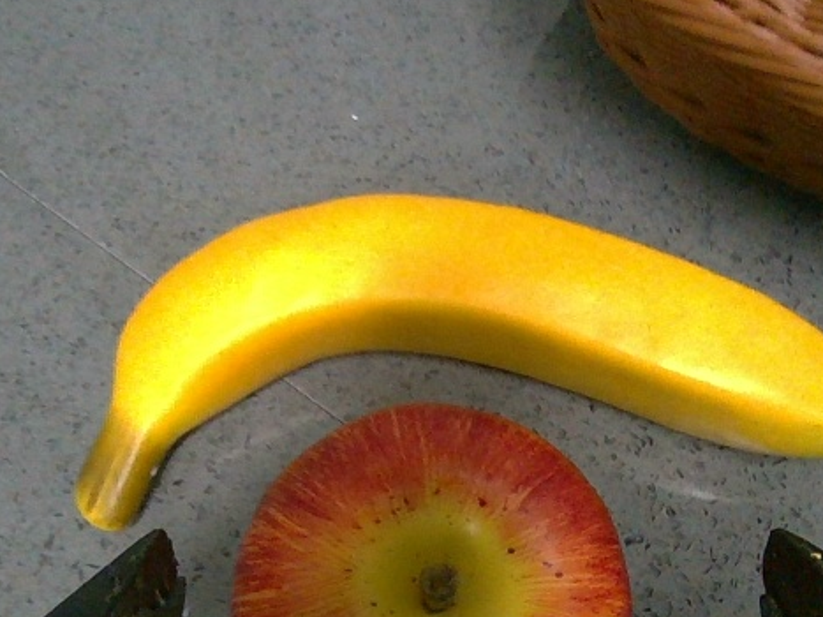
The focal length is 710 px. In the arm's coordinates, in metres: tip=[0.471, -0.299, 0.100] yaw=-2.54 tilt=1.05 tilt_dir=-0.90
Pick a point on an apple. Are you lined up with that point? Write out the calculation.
Apple: pixel (432, 603)
Where the gripper would land, going straight down: (455, 558)
Error right in the picture ≈ -0.003 m
Error up in the picture ≈ -0.006 m
Picture right, in the arm's axes = (cos(yaw), sin(yaw)) = (cos(-2.54), sin(-2.54)) = (-0.824, -0.566)
Picture up, in the arm's axes = (-sin(yaw), cos(yaw)) = (0.566, -0.824)
Move = error right * picture right + error up * picture up = -0.003 * (-0.824, -0.566) + (-0.006) * (0.566, -0.824) = (-0.001, 0.007) m
Target = tip + move = (0.471, -0.299) + (-0.001, 0.007) = (0.470, -0.292) m
Distance to move = sqrt((-0.001)^2 + 0.007^2) = 0.007 m
Lined up (within 0.02 m)? 0.007 < 0.02, so yes
